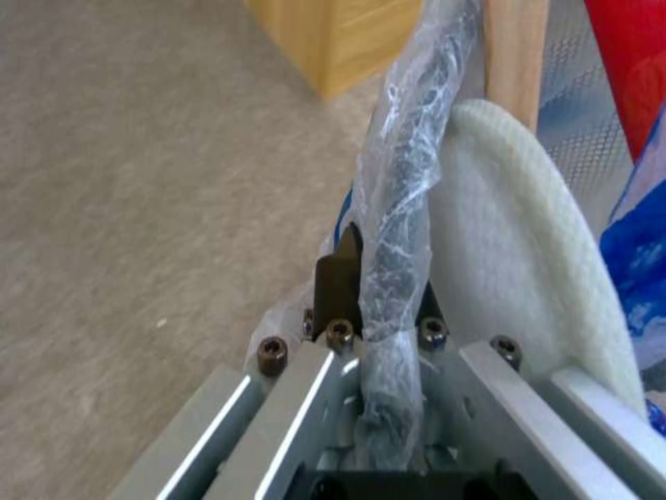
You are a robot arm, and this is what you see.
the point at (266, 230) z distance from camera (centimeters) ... 41
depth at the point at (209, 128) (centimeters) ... 46
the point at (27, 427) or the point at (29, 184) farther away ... point at (29, 184)
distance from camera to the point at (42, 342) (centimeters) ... 32
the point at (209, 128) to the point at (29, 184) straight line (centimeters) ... 20
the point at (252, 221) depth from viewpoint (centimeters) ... 41
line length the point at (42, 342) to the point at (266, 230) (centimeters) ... 23
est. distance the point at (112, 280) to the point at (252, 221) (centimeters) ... 15
